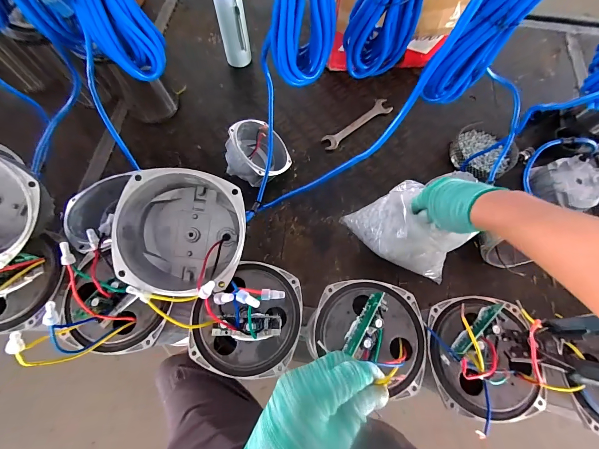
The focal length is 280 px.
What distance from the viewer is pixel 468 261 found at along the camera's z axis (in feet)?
2.007

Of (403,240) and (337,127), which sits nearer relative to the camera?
(403,240)

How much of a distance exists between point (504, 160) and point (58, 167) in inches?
41.23

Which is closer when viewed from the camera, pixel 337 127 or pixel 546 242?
pixel 546 242

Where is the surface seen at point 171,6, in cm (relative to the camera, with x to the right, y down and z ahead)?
(-39.3, -67.1, 87.4)

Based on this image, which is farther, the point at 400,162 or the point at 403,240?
the point at 400,162

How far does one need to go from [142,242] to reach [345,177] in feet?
1.556

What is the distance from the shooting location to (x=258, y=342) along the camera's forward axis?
0.333 m

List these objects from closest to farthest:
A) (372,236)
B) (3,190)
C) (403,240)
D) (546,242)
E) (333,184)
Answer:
(546,242)
(3,190)
(403,240)
(372,236)
(333,184)

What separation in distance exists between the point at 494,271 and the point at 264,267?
510mm

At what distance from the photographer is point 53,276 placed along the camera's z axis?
367mm

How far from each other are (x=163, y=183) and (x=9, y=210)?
0.210m

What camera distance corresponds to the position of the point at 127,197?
29.4 cm

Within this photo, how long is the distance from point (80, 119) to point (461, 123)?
94.3 cm

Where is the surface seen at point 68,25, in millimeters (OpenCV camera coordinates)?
(-322, -277, 395)

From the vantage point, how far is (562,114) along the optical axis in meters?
0.718

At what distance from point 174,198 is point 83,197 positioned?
7.09 inches

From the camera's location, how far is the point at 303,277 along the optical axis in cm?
59.3

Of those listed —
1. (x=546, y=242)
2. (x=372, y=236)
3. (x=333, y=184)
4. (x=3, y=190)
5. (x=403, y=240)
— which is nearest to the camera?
(x=546, y=242)

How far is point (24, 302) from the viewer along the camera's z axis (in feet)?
1.145

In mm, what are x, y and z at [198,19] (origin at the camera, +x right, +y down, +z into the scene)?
(-306, -618, 856)

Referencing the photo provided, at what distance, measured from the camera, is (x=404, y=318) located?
1.141 ft

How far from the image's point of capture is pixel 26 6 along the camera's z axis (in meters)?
0.353
